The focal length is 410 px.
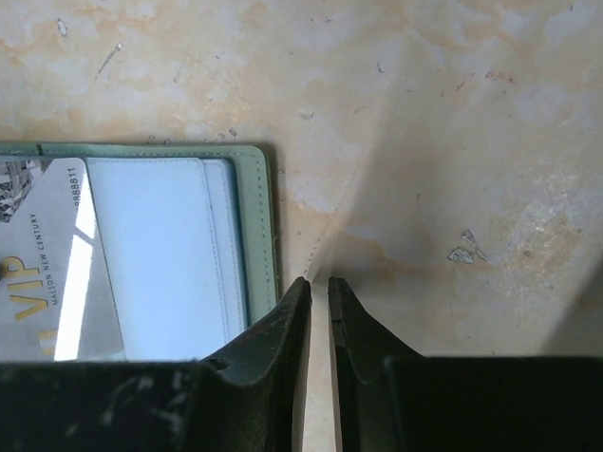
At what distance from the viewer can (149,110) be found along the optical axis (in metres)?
0.157

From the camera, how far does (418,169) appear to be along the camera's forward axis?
131 millimetres

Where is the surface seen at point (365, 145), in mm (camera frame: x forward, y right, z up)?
(134, 21, 26)

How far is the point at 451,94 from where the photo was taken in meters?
0.121

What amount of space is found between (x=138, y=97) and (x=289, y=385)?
0.124m

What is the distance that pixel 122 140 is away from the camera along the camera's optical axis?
16.5 cm

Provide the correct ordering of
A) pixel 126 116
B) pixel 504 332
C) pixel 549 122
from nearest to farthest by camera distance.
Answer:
pixel 549 122 < pixel 504 332 < pixel 126 116

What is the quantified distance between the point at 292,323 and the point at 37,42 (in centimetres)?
15.2

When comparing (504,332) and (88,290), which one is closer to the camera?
(504,332)

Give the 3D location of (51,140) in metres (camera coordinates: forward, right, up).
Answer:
(0.176, -0.103, 0.035)

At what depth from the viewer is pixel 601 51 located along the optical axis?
10.6cm

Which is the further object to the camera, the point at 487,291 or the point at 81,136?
the point at 81,136

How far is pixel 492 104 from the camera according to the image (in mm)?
118

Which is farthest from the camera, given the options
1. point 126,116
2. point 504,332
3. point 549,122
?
point 126,116

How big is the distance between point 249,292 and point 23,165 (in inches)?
3.89

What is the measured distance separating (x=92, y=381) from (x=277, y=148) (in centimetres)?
11.8

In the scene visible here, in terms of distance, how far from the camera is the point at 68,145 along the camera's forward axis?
17.3 cm

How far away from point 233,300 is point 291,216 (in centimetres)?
4.0

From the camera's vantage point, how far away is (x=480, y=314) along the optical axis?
13.7cm

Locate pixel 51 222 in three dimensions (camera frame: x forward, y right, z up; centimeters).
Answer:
(16.7, -9.7, 0.1)

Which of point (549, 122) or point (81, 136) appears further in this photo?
point (81, 136)

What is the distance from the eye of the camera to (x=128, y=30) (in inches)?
5.95

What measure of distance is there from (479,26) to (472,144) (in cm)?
3.4
